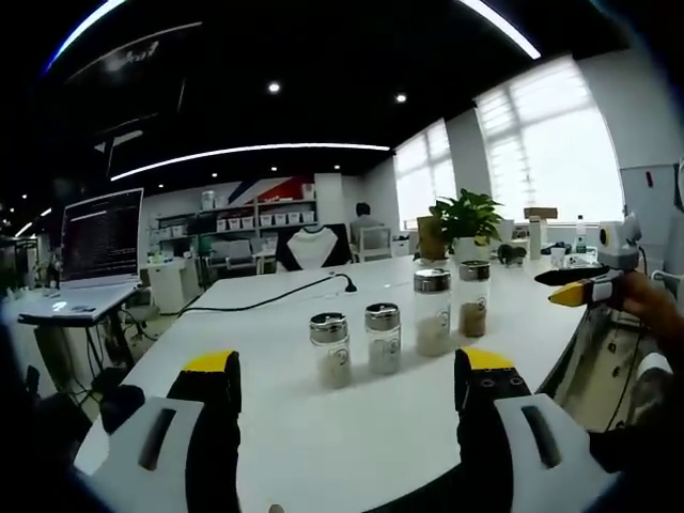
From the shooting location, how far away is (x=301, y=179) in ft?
17.36

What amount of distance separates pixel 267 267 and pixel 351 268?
3103mm

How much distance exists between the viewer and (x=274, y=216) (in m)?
4.90

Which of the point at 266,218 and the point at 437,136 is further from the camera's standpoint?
the point at 266,218

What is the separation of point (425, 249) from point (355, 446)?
1.18 metres

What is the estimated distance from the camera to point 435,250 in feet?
3.90

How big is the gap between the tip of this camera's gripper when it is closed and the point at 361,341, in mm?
267

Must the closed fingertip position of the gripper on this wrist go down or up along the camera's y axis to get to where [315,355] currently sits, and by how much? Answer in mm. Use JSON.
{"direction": "down", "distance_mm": 70}

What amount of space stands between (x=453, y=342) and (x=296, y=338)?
28.1 centimetres

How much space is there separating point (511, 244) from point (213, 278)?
491.8cm

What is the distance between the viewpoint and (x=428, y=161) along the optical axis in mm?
3428

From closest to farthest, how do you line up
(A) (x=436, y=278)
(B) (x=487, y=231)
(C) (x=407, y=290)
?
1. (A) (x=436, y=278)
2. (C) (x=407, y=290)
3. (B) (x=487, y=231)

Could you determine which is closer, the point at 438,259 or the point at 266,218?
the point at 438,259

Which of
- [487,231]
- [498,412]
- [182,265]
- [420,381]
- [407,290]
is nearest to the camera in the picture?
[498,412]

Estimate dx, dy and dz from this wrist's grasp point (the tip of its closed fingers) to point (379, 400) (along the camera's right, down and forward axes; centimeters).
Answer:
(3.7, 11.4, 8.9)

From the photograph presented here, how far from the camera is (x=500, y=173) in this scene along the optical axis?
84.59 inches

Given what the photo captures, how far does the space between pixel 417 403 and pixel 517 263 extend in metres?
0.89

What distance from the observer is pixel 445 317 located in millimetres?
285

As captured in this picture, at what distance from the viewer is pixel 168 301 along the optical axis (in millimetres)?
2333

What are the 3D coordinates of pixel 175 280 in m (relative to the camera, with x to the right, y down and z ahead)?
(-2.514, 0.380, 2.537)

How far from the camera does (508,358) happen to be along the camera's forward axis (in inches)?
9.21

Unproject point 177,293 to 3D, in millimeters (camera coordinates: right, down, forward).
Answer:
(-2467, 562, 2518)

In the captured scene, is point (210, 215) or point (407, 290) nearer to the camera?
point (407, 290)

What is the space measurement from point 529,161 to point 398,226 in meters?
3.05

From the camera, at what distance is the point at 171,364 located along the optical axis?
0.25 m

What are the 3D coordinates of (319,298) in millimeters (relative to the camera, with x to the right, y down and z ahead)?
(-89, 131, 653)

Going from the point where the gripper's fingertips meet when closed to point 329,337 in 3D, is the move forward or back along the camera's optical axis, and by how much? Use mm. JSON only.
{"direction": "forward", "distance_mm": 114}
